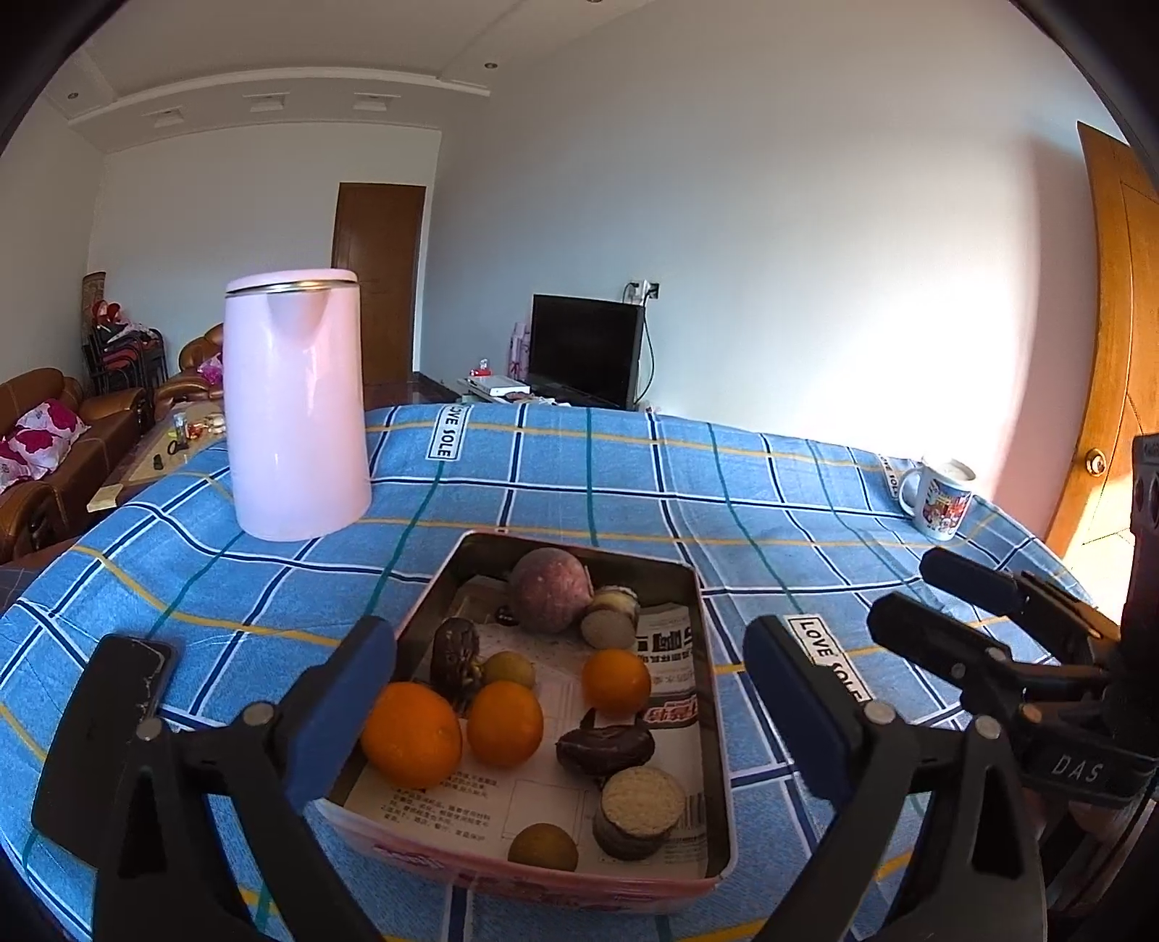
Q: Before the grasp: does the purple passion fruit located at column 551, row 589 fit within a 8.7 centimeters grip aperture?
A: Yep
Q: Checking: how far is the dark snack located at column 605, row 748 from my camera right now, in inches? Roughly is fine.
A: Around 6 inches
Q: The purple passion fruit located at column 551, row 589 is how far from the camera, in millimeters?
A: Around 243 millimeters
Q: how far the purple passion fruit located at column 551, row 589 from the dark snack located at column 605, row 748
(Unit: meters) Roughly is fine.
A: Around 0.10 meters
